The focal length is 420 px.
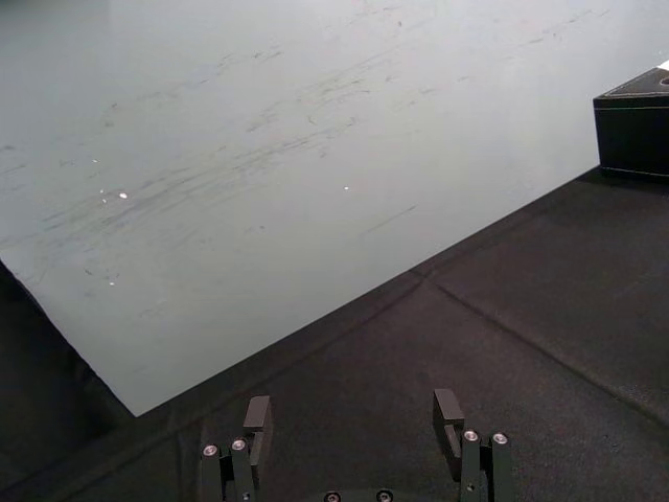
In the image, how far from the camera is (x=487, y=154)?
75.0 cm

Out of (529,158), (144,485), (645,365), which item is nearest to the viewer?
(645,365)

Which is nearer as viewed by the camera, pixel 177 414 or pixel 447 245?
pixel 177 414

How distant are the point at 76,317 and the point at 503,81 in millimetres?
803

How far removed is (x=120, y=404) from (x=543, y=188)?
86.4 cm

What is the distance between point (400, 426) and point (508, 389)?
9.7 centimetres

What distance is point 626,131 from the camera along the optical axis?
1.675 feet

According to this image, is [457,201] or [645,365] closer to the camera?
[645,365]

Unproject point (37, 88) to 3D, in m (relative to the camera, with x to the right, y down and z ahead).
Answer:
(-0.422, -0.229, 0.576)

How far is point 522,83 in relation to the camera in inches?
28.61

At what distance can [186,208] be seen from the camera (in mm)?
628

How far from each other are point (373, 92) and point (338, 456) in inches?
20.51

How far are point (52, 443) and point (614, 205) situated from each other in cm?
82.1

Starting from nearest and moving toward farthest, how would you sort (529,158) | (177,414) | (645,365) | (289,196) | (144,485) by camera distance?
(645,365) → (144,485) → (177,414) → (289,196) → (529,158)

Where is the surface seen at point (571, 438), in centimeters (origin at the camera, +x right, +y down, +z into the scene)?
(15.3, 12.3, 26.9)

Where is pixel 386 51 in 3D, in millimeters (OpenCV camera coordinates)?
(74, -309, 639)

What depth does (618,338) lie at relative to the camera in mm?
322

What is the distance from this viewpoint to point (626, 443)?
244mm

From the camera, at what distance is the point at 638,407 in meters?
0.26

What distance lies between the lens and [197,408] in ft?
1.72

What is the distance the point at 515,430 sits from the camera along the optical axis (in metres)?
0.30

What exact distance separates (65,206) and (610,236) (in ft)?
2.35
